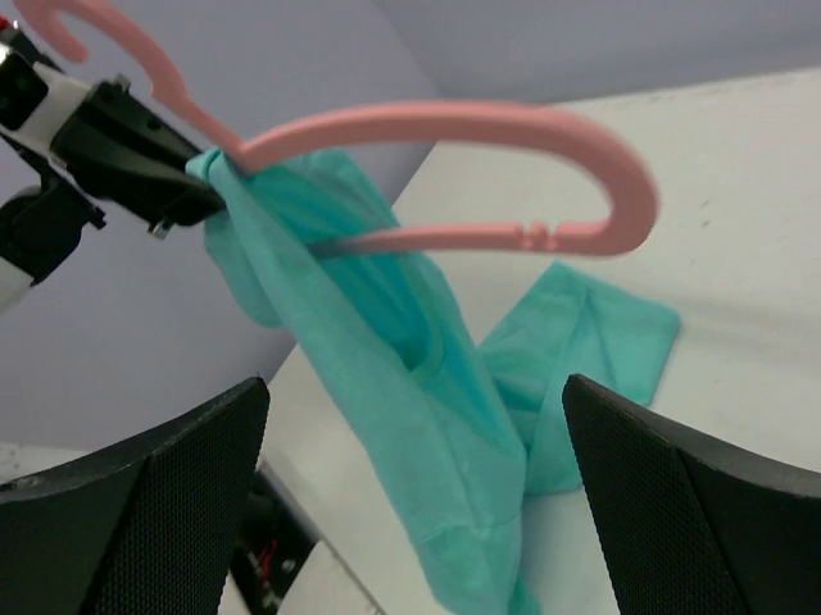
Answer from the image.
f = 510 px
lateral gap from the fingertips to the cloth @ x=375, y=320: 0.032 m to the left.
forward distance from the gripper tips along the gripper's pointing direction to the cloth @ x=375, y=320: 0.150 m.
